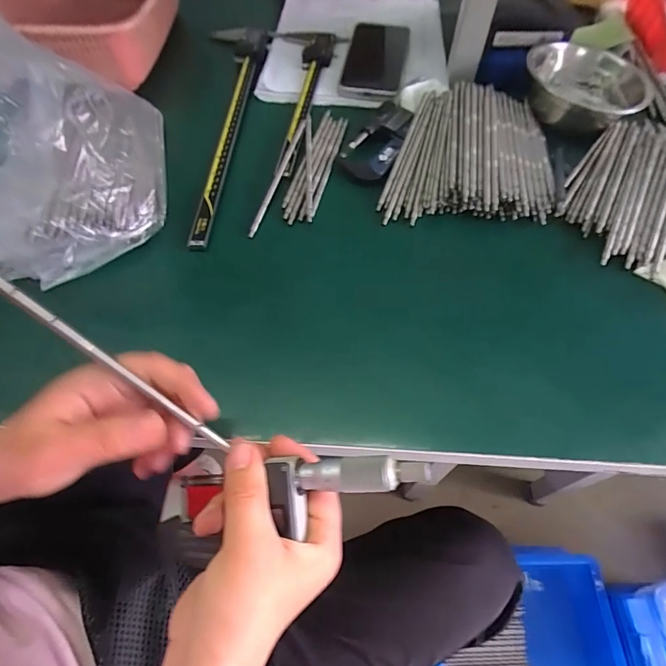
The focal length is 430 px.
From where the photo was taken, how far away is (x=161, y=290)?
13.99 inches

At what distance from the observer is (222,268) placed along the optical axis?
35.6 cm

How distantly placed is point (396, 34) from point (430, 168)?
208mm

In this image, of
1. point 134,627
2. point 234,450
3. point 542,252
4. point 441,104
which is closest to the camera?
point 234,450

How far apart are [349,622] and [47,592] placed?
0.244 metres

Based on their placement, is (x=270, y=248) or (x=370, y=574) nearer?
(x=270, y=248)

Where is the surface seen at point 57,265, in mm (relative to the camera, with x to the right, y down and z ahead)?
(-214, -52, 339)

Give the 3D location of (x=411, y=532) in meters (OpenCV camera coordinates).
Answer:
(0.087, 0.222, 0.469)

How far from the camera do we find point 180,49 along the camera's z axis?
0.524 meters

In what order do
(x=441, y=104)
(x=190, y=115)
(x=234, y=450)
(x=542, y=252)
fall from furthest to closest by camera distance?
(x=190, y=115), (x=441, y=104), (x=542, y=252), (x=234, y=450)

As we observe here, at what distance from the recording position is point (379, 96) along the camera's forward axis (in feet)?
1.526

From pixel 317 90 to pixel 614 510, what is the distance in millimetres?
1112

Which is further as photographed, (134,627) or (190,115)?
(190,115)

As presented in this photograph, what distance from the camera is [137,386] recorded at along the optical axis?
0.737ft

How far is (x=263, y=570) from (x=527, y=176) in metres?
0.393

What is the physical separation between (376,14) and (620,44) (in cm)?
30.6

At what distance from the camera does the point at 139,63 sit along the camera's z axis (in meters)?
0.447

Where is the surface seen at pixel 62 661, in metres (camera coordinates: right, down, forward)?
(-0.172, 0.209, 0.272)

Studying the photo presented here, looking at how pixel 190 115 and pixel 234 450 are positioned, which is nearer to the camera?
pixel 234 450

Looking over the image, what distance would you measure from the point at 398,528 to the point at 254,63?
549 mm

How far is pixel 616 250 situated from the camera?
367 mm

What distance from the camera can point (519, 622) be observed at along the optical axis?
0.715 meters

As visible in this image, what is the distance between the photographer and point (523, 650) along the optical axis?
69.9 centimetres
